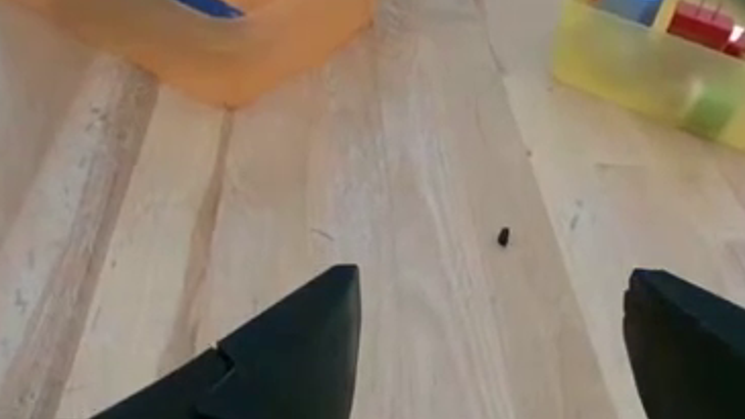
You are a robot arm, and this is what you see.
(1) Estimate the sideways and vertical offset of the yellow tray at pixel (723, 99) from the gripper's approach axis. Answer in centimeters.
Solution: 19.8 centimeters right / 5.6 centimeters down
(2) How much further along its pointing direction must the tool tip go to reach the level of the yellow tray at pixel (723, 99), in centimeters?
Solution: 35.6 centimeters
